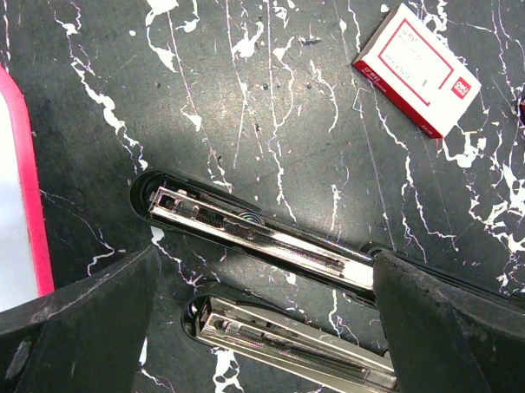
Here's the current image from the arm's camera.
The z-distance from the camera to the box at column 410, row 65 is 8 in.
